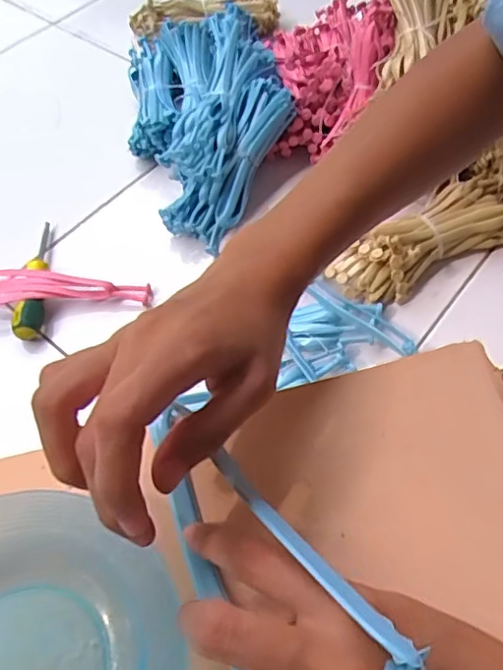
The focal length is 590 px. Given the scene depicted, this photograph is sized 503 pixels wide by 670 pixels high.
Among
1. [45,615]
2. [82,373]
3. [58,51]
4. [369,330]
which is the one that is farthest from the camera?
[58,51]

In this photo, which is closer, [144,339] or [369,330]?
[144,339]

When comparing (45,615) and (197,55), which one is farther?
(197,55)

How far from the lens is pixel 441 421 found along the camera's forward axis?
285mm

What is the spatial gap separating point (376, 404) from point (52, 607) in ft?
0.545

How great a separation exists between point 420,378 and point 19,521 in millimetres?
194

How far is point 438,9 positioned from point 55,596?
624 millimetres

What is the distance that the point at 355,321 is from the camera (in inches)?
22.76

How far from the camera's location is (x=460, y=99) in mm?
295

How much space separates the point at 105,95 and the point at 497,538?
941 millimetres

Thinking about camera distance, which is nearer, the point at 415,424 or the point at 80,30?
the point at 415,424

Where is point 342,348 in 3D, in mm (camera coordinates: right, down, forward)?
(87, 12, 567)

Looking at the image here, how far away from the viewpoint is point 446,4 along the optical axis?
58.3 cm

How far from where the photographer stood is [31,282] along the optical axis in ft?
2.005

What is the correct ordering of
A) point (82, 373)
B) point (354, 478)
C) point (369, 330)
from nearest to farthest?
point (82, 373) → point (354, 478) → point (369, 330)

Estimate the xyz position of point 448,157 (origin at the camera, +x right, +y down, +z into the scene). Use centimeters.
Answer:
(10.6, -9.5, 30.6)

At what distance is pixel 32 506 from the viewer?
25.7 centimetres

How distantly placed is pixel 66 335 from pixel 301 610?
1.529 ft

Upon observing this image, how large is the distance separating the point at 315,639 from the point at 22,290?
50.5cm

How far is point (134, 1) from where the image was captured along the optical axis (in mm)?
953

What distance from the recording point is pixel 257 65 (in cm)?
66.8

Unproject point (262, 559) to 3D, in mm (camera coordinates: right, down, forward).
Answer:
(4, 82, 226)

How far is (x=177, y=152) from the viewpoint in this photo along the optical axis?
0.637 meters
